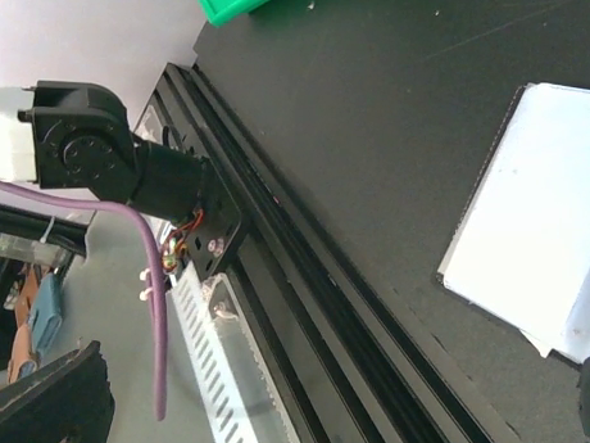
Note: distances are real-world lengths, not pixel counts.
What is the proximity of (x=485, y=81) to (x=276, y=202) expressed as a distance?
182 millimetres

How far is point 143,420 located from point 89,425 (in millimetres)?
391

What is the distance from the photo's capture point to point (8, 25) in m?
0.615

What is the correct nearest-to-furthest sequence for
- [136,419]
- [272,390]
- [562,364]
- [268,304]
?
[562,364] → [272,390] → [268,304] → [136,419]

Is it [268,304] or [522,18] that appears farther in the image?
[268,304]

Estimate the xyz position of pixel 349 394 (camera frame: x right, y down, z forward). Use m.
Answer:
(0.028, 0.089, 0.261)

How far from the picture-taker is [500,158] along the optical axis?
0.210 m

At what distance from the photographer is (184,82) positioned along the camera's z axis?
24.06 inches

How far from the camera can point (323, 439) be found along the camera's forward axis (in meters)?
0.268

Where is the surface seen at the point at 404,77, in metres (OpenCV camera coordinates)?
(0.066, -0.086, 0.294)

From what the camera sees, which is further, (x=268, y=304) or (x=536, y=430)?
(x=268, y=304)

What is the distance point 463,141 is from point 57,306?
0.686m

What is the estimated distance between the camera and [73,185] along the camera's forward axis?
1.250 ft

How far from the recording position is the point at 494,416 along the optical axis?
19.7cm

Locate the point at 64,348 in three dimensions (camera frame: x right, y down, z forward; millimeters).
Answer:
(-305, 168, 694)

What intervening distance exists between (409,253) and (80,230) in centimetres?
63.8

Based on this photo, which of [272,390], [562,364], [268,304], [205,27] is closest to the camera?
[562,364]

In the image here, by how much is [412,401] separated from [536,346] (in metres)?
0.071

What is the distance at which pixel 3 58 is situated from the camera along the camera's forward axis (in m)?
0.633

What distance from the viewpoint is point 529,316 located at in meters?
0.185

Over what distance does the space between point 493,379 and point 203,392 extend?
23.7cm

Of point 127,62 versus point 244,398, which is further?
point 127,62

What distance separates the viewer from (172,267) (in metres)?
0.455
